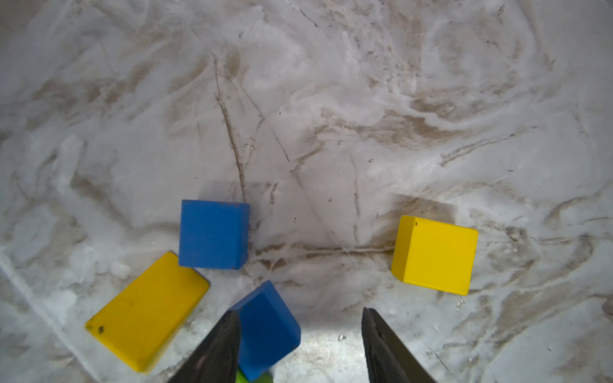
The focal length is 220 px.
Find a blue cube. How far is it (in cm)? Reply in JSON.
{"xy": [214, 234], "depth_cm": 10.3}
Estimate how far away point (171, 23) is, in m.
0.119
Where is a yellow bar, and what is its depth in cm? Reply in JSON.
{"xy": [146, 311], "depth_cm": 10.0}
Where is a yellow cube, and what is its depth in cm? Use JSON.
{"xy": [434, 255], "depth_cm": 10.1}
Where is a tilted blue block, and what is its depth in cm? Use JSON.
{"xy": [265, 328], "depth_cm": 10.3}
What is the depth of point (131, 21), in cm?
11.9
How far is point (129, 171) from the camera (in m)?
0.119
